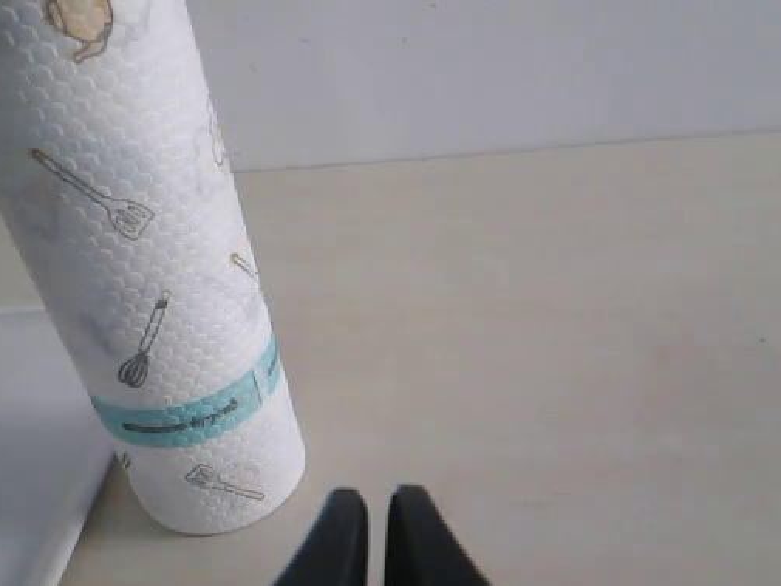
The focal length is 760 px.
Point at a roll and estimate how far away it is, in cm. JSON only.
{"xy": [81, 101], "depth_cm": 22.6}
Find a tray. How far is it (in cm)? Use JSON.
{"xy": [2, 447], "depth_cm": 40.6}
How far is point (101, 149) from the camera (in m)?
0.236
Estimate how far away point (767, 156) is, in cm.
60.3
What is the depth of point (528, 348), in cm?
43.3
